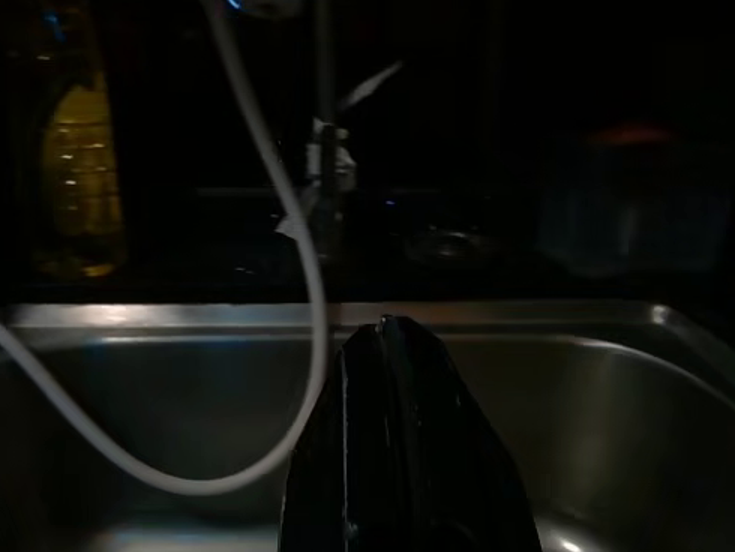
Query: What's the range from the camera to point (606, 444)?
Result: Approx. 454 mm
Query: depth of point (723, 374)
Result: Approx. 408 mm
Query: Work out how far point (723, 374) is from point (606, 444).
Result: Approx. 95 mm
